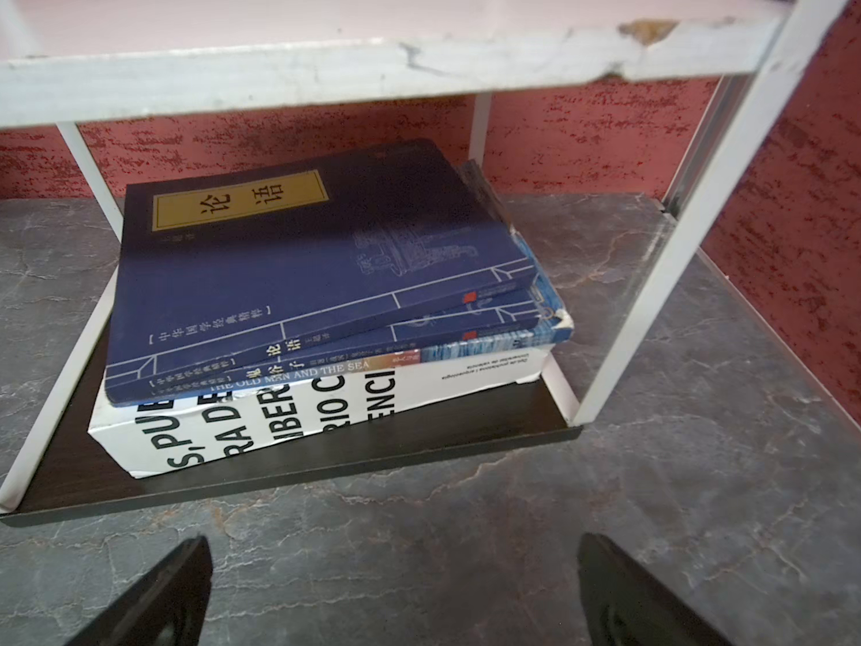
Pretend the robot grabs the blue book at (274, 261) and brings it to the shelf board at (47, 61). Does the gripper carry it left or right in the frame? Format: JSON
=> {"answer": "left"}
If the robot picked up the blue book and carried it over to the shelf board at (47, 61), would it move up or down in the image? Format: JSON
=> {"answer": "up"}
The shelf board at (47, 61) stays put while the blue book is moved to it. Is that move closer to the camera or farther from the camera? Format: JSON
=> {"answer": "closer"}
